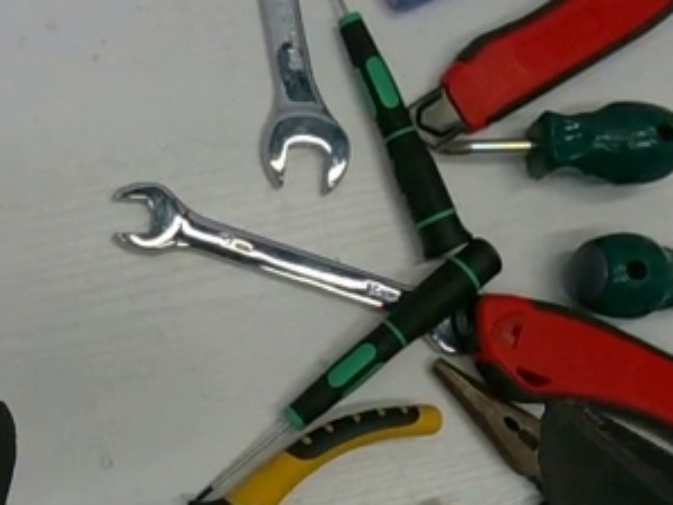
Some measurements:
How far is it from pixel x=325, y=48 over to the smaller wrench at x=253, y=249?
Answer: Around 0.085 m, point to point.
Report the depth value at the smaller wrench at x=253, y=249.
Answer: Estimated at 0.319 m.
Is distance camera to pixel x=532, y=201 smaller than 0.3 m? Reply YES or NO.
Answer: NO
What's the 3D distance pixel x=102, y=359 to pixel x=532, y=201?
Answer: Estimated: 0.180 m.
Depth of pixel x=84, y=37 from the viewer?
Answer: Maybe 0.316 m.
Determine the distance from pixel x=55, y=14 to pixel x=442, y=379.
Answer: approx 0.193 m
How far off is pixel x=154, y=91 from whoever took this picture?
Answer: Depth: 0.320 m.
